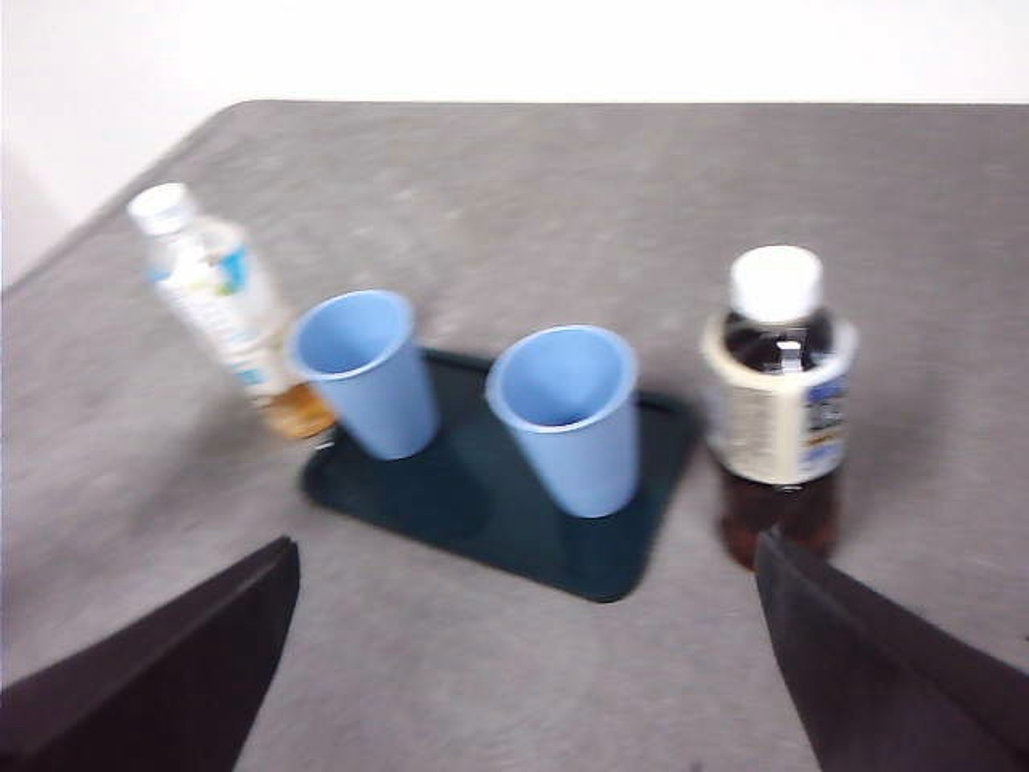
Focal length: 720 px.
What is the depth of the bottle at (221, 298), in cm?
52.6
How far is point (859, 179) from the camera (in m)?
0.64
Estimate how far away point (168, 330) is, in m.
0.72
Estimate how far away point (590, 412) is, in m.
0.48
